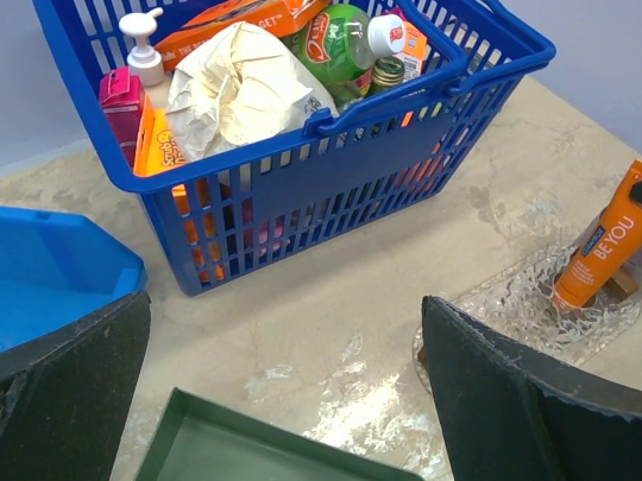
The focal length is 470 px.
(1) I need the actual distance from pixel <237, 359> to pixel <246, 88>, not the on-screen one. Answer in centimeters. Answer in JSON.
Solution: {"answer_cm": 23.9}
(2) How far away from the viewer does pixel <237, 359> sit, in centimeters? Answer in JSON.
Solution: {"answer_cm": 42.2}
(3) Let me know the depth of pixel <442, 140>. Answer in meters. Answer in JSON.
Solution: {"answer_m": 0.457}
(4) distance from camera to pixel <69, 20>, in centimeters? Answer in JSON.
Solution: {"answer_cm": 42.3}
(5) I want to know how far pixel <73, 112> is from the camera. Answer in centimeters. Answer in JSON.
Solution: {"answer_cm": 53.3}
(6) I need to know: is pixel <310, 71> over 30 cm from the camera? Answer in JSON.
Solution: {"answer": true}
